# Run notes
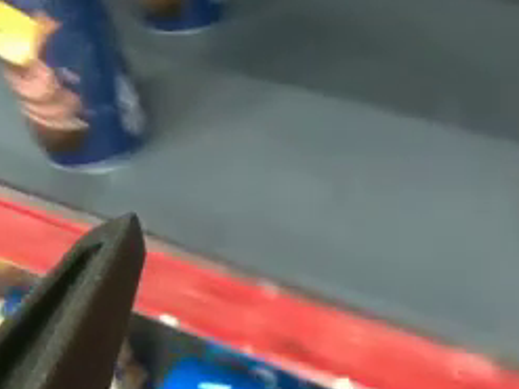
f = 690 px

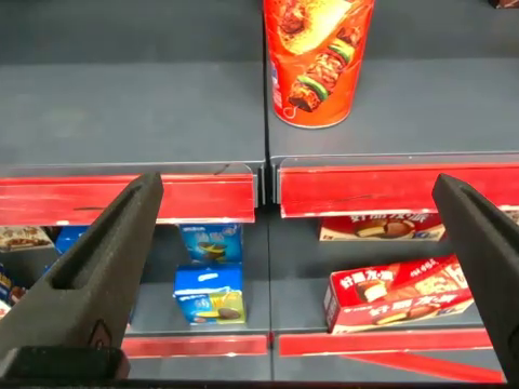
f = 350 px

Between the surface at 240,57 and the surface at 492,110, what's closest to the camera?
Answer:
the surface at 492,110
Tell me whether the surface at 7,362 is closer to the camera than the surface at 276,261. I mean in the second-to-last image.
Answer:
yes
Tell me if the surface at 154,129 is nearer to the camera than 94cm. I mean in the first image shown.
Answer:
yes
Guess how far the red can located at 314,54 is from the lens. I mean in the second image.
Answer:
approximately 24.4cm
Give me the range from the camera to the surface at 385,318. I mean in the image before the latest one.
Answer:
approximately 33.1cm
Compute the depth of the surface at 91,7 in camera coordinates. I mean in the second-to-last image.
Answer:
approximately 36.6cm
